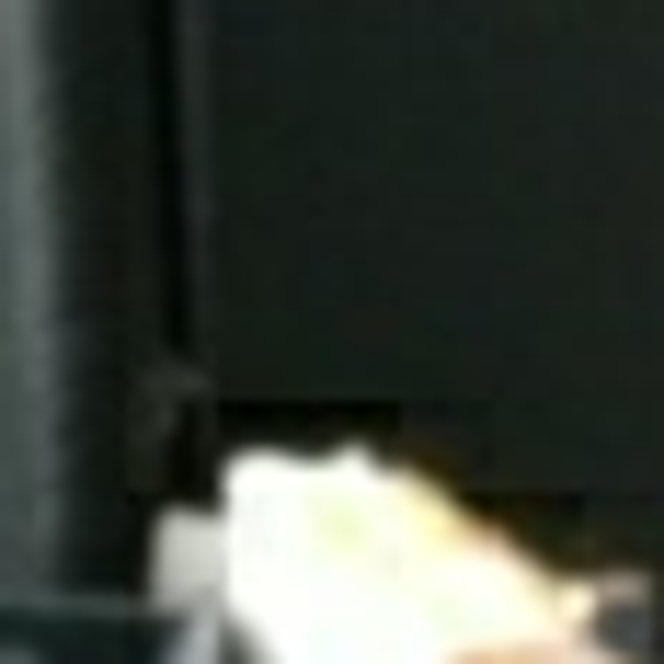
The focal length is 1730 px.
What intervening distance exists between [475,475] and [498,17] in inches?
0.73

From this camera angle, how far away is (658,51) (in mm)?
74

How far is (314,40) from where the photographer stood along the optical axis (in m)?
0.06

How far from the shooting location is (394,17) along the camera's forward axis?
0.212 feet

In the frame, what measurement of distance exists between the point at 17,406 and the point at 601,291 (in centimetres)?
2.7

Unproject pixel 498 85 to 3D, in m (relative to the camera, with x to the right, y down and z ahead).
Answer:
(0.006, -0.009, 0.069)

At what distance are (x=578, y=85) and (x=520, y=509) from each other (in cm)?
1.8

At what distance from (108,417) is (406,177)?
0.01 m

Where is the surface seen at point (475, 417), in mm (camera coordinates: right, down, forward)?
(6, 4, 72)

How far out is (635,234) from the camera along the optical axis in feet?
0.25

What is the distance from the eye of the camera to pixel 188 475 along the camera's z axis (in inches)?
2.48

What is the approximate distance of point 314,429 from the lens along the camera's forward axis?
6.6cm

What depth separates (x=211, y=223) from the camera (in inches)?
2.42

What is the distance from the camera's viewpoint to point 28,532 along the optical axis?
0.206 ft

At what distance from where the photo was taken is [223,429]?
6.4cm

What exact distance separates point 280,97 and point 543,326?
0.058 ft

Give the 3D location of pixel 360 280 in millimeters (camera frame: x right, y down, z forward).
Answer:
(1, -2, 66)
